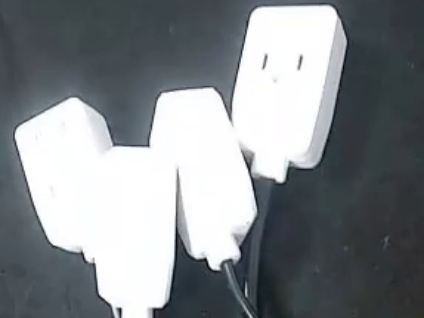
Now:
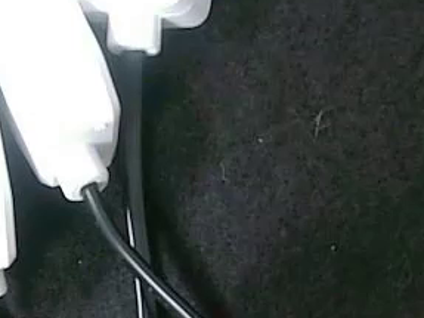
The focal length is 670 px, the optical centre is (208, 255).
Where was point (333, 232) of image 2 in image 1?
[388, 315]
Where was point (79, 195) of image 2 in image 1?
[219, 267]
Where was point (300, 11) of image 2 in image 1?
[381, 169]
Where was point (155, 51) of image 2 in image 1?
[282, 180]
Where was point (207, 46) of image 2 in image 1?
[316, 183]
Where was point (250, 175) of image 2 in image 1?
[334, 269]
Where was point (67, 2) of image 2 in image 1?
[230, 140]
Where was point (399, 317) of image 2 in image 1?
out of view
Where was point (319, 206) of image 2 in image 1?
[381, 296]
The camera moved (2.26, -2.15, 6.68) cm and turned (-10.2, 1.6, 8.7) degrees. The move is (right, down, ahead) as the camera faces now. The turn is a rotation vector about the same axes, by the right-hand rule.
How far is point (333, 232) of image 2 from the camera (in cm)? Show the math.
Same point in image 1: (388, 315)
Lens distortion: small
Corrected for the turn = (388, 315) rotated by (10.2, -1.6, -8.7) degrees = (367, 169)
Parallax in y = 169 - 232 = -63 px
Pixels from centre = 169 - 255 = -86 px
Depth = (focal length * move down - pixels from centre * move ahead) / parallax = (670 * (-2.15) - (-86) * 6.68) / (-63) = (-1440.5 - (-574.48)) / (-63) = -866.02 / (-63) = 13.7 cm
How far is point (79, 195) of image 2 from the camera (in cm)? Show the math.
Same point in image 1: (219, 267)
Lens distortion: small
Corrected for the turn = (219, 267) rotated by (10.2, -1.6, -8.7) degrees = (193, 147)
Parallax in x = 193 - 79 = 114 px
Pixels from centre = 193 - 208 = -15 px
Depth = (focal length * move right - pixels from centre * move ahead) / parallax = (670 * 2.26 - (-15) * 6.68) / 114 = (1514.2 - (-100.2)) / 114 = 1614.4 / 114 = 14.2 cm
